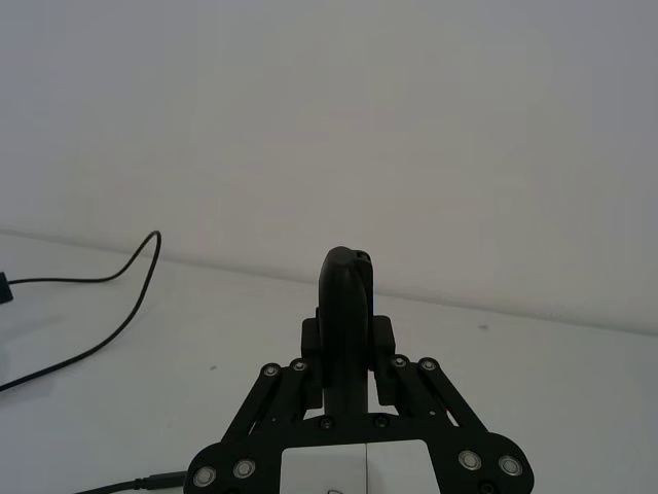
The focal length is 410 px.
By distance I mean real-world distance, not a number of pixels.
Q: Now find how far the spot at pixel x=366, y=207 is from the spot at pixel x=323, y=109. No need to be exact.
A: 12 centimeters.
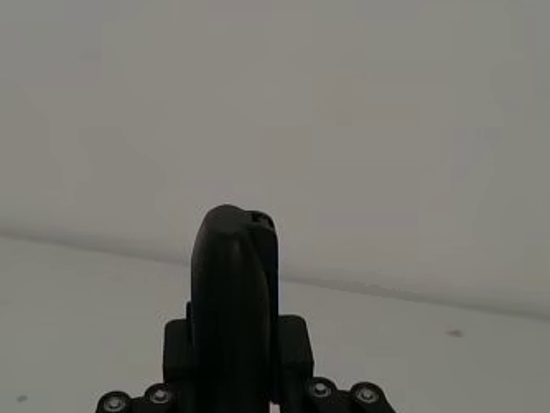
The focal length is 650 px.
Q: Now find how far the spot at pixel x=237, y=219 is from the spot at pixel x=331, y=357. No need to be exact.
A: 27 centimeters.
